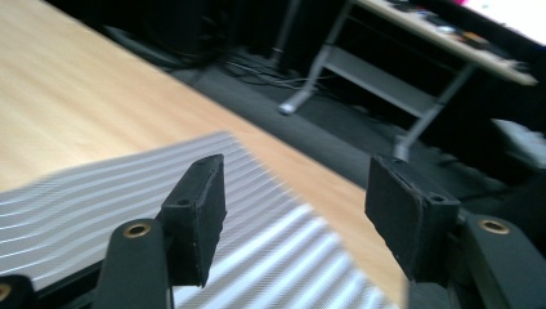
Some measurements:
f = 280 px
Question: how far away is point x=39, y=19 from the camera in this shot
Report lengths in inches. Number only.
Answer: 17.0

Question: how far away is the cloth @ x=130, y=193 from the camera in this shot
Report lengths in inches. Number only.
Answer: 10.8

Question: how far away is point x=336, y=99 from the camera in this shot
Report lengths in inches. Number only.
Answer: 82.9

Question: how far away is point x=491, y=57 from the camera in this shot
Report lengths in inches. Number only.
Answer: 53.7

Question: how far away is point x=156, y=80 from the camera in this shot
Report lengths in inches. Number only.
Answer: 16.6

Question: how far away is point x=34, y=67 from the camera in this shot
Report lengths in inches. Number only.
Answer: 13.9

